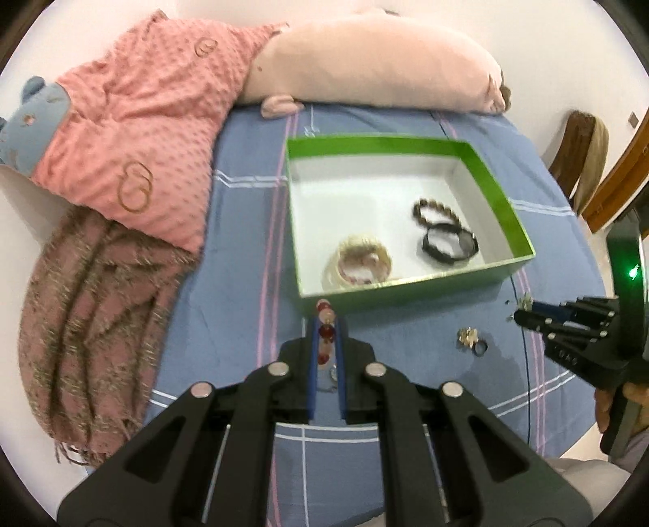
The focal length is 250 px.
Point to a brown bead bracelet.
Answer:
[438, 208]

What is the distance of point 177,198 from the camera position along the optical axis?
235 mm

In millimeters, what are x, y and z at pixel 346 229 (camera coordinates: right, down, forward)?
(27, -35, 299)

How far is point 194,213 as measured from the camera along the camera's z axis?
0.259 meters

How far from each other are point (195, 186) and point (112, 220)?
0.111 metres

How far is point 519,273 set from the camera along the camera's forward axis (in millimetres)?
276

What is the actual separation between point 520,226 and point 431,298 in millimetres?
145

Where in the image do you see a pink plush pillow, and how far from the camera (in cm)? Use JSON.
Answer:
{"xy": [376, 60], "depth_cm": 34.9}

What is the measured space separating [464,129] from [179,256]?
587 millimetres

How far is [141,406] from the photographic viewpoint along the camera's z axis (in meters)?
0.181

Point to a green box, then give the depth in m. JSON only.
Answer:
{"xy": [410, 283], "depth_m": 0.197}

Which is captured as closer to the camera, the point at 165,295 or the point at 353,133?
the point at 165,295

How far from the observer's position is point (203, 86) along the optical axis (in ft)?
0.970

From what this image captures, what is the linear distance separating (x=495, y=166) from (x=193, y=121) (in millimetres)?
551

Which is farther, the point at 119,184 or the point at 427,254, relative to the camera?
the point at 427,254

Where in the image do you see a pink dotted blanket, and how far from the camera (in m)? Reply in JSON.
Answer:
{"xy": [134, 134], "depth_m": 0.205}

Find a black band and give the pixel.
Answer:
(448, 245)

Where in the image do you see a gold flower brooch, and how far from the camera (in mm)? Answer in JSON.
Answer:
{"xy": [468, 336], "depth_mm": 229}

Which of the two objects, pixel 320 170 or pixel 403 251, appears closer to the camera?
pixel 403 251

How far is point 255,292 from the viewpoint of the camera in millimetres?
261

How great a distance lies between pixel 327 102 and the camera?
0.430m

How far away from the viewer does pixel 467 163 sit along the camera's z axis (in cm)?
30.9

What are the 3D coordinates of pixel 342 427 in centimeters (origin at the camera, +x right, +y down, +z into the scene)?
(1.7, 16.1, 19.7)
